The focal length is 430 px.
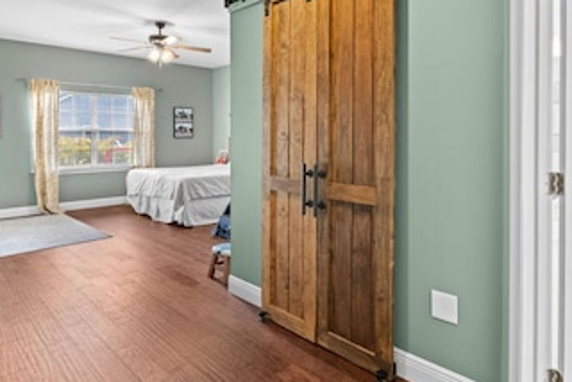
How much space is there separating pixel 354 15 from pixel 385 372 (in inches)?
70.8

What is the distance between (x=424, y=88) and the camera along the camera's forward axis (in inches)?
76.8

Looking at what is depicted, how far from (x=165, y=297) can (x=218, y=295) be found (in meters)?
0.39

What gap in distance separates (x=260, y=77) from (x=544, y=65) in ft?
6.01

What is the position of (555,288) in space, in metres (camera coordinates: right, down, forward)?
(1.04, 0.36, 1.66)

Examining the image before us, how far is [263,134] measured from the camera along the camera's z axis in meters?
2.80

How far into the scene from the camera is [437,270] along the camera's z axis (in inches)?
80.0

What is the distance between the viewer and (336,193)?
2350mm

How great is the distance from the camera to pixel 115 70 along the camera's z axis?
728 cm

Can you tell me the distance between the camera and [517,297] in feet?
5.51

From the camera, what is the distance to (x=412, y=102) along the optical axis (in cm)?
201

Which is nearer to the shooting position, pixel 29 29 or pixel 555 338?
pixel 555 338

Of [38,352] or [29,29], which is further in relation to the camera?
[29,29]

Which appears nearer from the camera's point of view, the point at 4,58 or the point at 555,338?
the point at 555,338

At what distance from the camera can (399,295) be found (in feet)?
7.23

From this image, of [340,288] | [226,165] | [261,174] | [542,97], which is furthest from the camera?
[226,165]

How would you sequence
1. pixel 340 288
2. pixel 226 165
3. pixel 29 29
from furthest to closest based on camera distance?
pixel 226 165 > pixel 29 29 > pixel 340 288

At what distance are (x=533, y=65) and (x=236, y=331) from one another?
220cm

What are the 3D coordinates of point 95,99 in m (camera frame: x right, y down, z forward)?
(-3.18, -1.60, 7.21)

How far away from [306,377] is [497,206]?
49.9 inches

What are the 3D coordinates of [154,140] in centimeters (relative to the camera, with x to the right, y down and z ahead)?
(-233, -98, 775)

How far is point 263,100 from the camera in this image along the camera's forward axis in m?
2.76

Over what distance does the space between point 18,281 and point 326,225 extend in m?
2.85
